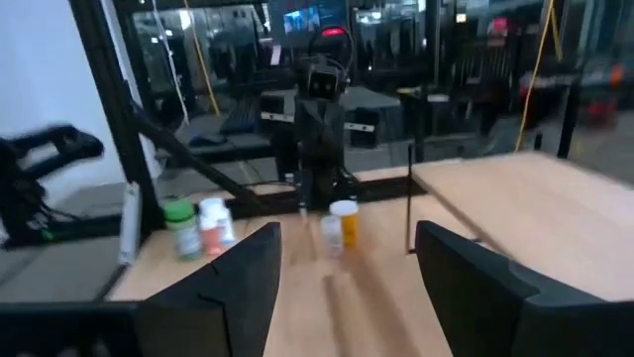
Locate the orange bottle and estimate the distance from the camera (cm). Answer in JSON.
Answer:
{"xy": [345, 223], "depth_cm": 52.5}

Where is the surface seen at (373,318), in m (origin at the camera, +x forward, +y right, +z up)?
(0.391, 0.061, -0.171)

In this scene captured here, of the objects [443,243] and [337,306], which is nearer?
[443,243]

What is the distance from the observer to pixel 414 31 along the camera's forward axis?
10.137 ft

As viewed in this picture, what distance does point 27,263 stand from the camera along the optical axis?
0.567m

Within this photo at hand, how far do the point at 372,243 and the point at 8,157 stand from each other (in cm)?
66.8

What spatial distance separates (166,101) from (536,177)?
12.299 ft

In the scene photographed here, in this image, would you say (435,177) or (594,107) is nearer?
(435,177)

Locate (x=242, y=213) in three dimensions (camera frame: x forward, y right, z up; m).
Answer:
(0.666, -0.170, -0.072)

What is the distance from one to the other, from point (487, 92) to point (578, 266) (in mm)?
2260

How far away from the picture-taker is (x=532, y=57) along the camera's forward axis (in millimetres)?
2140

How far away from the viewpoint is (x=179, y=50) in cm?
329.4

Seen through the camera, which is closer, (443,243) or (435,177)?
(443,243)

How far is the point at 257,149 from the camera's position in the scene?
0.996 metres

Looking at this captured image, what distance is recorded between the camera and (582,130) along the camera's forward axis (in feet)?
11.110

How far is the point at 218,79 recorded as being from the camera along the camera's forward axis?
3426mm

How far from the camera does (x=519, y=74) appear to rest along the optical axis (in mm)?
2181

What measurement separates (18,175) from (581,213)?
86.5 centimetres
